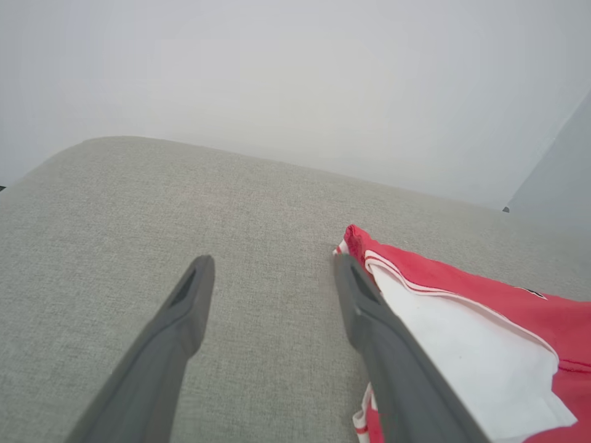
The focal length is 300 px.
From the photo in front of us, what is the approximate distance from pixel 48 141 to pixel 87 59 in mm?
262

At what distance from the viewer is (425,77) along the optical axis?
0.59 metres

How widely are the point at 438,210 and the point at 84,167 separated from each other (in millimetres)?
472

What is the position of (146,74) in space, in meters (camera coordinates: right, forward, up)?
(-0.321, 0.613, 0.317)

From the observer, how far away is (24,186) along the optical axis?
317mm

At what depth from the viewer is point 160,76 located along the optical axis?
613mm

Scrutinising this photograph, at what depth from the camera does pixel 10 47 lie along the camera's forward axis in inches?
23.05

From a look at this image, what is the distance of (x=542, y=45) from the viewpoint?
55.3 centimetres

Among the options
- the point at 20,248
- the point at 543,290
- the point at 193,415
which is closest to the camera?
the point at 193,415

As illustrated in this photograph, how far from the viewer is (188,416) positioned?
17.5cm

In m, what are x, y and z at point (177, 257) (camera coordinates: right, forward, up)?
(-0.104, 0.262, -0.032)

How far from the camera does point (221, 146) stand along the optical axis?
2.291 feet

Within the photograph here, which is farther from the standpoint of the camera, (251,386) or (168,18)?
(168,18)

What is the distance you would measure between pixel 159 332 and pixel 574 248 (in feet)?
1.83

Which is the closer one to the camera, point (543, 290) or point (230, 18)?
point (543, 290)

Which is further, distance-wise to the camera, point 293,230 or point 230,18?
point 230,18

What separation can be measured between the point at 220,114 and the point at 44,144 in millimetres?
492

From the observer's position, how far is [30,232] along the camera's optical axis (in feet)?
0.85

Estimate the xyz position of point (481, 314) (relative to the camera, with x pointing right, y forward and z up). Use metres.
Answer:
(0.141, 0.235, -0.071)

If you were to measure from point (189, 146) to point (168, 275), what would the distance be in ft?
0.94

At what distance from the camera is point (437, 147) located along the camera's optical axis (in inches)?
26.70

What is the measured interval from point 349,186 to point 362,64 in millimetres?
309

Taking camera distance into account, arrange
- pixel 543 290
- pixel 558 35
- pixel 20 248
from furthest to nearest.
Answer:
1. pixel 558 35
2. pixel 543 290
3. pixel 20 248
